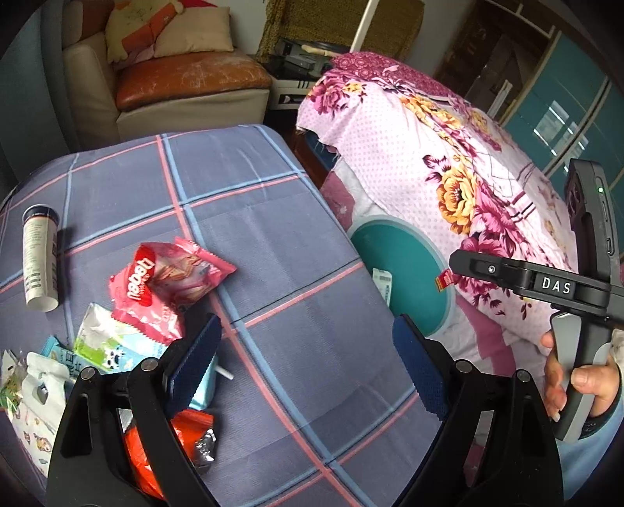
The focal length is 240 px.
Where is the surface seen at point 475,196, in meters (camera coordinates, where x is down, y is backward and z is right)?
(-0.106, -0.352, 0.314)

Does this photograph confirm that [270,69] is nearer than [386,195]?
No

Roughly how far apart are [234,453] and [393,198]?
1.631 feet

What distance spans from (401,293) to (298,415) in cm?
40.4

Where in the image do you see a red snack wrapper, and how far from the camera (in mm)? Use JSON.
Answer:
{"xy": [164, 285], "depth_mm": 157}

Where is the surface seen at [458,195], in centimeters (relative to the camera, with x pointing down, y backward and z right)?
(-10.6, -36.4, 28.0)

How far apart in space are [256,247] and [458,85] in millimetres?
3655

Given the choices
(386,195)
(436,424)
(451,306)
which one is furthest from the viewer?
(386,195)

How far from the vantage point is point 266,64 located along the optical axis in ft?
3.717

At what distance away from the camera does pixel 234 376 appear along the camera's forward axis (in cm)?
18.0

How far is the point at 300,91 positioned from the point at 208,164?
1.181 metres

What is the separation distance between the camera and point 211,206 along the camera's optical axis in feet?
0.861

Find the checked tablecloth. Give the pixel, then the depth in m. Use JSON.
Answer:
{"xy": [273, 242], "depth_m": 0.260}

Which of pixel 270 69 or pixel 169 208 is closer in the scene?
pixel 169 208

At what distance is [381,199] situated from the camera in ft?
1.615

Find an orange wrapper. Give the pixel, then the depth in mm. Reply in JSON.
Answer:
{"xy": [187, 429], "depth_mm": 122}

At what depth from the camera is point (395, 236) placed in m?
0.446

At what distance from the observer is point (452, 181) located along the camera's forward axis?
1.213ft

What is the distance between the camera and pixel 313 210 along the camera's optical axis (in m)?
0.301

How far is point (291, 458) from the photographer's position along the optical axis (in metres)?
0.151

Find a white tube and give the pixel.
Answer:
(39,257)

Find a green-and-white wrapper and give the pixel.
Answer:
(105, 343)
